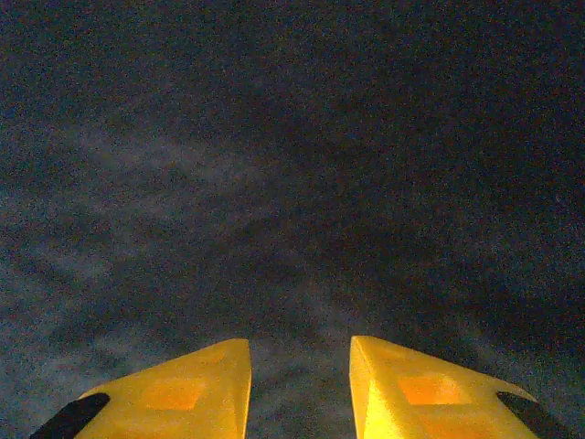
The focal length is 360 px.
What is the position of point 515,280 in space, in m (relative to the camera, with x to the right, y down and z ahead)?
(0.066, 0.017, 0.106)

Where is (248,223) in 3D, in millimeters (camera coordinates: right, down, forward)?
(-16, 0, 135)

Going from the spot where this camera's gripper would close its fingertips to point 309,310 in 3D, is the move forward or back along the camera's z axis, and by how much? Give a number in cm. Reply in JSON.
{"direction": "forward", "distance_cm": 3.8}

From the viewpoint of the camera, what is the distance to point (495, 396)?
61 mm

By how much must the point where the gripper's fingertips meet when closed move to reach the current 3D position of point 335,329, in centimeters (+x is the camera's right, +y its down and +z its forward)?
(1.3, 0.3, 3.5)

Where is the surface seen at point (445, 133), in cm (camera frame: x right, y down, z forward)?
(4.6, -2.7, 10.8)

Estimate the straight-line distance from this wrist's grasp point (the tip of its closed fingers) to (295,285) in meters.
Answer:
0.040

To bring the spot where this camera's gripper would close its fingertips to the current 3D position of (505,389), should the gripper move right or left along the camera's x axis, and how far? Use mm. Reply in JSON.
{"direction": "right", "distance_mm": 35}

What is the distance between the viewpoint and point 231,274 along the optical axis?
0.140m

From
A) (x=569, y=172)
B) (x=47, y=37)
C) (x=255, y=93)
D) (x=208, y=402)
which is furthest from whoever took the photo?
(x=47, y=37)

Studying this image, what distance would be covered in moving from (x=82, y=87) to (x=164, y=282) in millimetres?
91

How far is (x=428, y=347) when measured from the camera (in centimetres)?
11.8

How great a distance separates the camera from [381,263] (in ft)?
0.393

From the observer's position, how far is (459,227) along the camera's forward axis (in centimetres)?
11.0

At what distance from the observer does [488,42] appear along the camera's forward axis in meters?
0.100

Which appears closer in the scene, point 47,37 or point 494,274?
point 494,274

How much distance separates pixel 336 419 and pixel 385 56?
0.127 metres

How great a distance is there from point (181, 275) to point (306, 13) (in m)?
0.108

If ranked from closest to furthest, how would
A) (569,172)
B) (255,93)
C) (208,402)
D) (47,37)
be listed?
(208,402) < (569,172) < (255,93) < (47,37)

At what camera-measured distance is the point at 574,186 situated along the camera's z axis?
9.8 cm

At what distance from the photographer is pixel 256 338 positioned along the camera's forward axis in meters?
0.140

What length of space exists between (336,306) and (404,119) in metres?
0.066

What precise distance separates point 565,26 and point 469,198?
0.050 meters

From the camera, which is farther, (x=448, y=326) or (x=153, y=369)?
(x=448, y=326)

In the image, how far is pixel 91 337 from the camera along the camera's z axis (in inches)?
6.74

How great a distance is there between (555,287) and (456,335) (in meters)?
0.031
